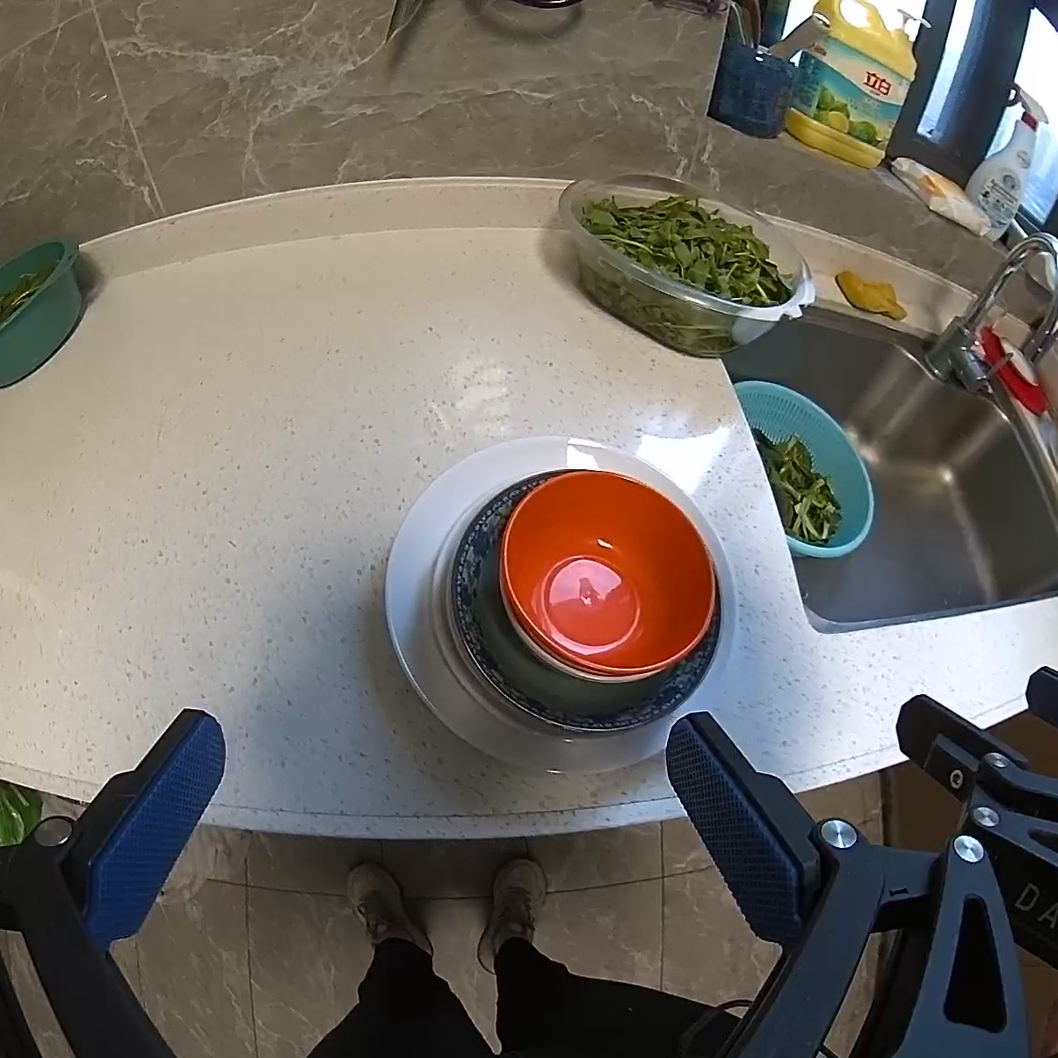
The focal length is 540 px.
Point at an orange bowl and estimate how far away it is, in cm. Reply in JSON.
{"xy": [604, 568], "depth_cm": 29.3}
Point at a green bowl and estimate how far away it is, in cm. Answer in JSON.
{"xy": [28, 338], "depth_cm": 41.8}
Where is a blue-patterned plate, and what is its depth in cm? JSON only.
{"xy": [550, 696], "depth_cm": 25.7}
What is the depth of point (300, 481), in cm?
38.7
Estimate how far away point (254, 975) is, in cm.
88.8
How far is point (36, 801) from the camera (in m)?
0.979
